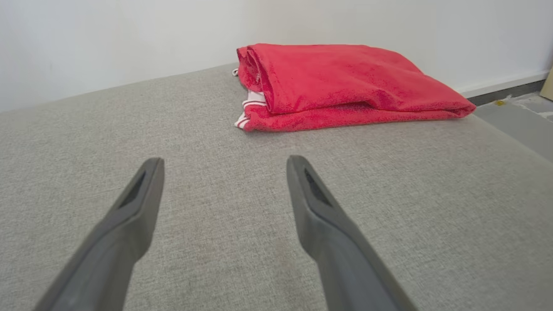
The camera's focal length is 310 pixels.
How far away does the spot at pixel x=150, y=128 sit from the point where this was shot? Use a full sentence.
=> The spot at pixel x=150, y=128 is at a depth of 0.293 m.
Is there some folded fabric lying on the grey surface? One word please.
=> Yes
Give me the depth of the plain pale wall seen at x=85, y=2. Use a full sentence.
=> The plain pale wall seen at x=85, y=2 has a depth from the camera of 0.488 m.
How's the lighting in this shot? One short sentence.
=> The scene is bright and evenly lit.
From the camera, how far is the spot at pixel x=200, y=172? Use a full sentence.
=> From the viewpoint of this photo, the spot at pixel x=200, y=172 is 0.239 m away.
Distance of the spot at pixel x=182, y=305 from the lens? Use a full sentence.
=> The estimated depth of the spot at pixel x=182, y=305 from the camera is 0.162 m.
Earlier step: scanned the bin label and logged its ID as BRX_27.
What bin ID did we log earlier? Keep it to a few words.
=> Bin ID BRX_27
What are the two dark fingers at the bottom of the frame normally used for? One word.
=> Gripping
